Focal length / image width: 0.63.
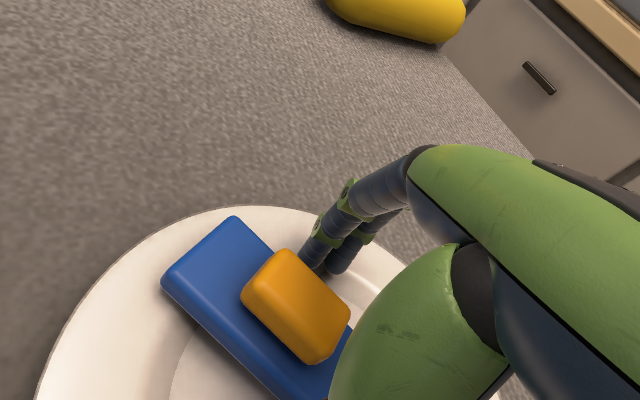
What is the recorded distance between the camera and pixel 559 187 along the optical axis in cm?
7.6

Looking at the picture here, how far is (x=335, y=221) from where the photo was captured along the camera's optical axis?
0.193 m

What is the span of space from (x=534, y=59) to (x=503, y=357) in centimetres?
128.7

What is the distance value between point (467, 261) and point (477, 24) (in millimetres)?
1376

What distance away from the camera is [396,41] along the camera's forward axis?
22.71 inches

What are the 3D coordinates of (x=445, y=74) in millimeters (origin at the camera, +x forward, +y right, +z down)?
(599, 183, -183)

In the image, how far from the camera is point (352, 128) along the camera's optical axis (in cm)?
37.0

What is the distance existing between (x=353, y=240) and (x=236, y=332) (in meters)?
0.081

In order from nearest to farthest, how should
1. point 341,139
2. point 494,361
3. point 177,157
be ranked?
point 494,361
point 177,157
point 341,139

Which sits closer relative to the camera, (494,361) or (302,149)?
(494,361)

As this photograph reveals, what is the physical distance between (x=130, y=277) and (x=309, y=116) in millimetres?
215

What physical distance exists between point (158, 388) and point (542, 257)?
5.77 inches

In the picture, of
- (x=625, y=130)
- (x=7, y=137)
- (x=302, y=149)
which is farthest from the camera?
(x=625, y=130)

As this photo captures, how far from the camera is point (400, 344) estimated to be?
0.080m

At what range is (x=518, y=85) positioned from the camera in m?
1.189

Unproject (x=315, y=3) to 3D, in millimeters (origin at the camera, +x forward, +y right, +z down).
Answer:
(508, -6, -243)

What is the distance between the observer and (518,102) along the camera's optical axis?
3.918 ft

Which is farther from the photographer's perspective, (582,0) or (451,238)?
(582,0)

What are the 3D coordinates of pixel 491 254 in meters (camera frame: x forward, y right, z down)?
(0.075, 0.031, 0.010)

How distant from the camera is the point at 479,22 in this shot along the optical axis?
1.251 m

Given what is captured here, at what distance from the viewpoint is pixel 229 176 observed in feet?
0.844

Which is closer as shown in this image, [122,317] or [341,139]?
[122,317]

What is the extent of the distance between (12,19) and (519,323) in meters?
0.308
